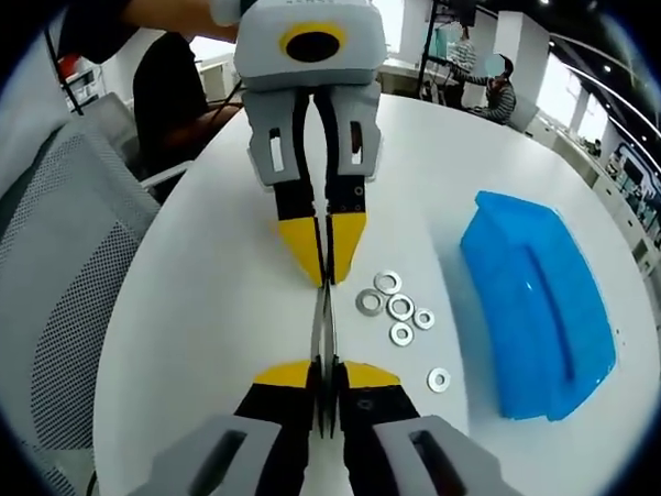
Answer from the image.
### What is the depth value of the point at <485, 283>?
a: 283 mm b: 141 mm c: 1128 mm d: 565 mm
b: 141 mm

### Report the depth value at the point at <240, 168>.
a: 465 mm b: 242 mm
b: 242 mm

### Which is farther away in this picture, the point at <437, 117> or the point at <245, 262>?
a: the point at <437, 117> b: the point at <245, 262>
a: the point at <437, 117>

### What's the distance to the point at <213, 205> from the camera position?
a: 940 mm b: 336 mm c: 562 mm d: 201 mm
d: 201 mm

